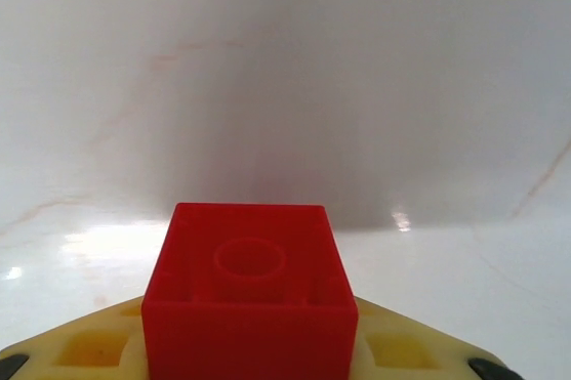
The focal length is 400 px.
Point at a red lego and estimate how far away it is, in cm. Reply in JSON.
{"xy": [250, 314], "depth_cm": 5.8}
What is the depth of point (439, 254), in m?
0.113
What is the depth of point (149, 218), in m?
0.114
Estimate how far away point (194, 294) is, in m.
0.068
